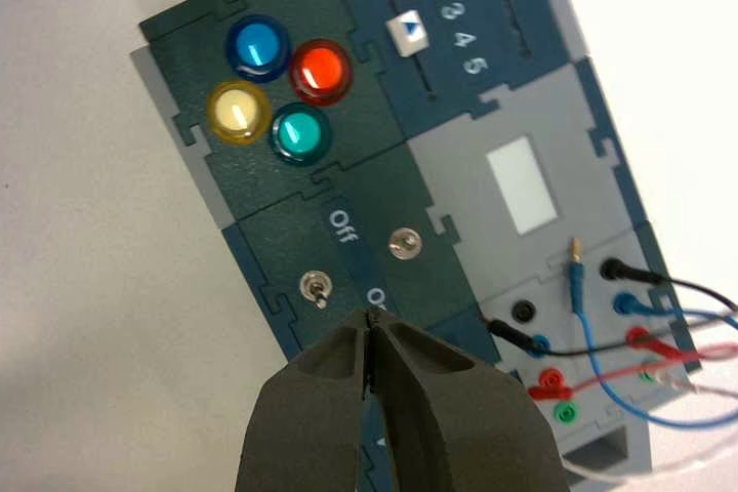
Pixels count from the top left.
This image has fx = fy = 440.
The top switch at pixel (406, 245) is how far from the slider at pixel (410, 31)? -> 4.2 in.
Ignore everything else; how wide is the top switch at pixel (406, 245)? -> 0.7 in.
In this picture, how far from the camera is the top switch at pixel (406, 245)? -> 9.3 in.
What distance is the slider at pixel (410, 31) from the camera at? -> 8.2 in.
